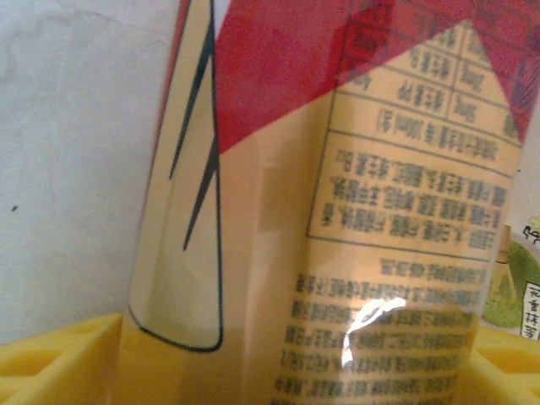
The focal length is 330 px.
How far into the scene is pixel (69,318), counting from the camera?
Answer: ~88 mm
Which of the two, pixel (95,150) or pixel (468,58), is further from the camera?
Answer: pixel (95,150)
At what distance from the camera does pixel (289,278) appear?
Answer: ~53 mm
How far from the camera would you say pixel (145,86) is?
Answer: ~89 mm
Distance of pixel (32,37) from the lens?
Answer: ~80 mm
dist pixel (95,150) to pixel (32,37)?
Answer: ~30 mm
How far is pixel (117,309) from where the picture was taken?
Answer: ~92 mm
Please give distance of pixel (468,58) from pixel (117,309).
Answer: ~100 mm
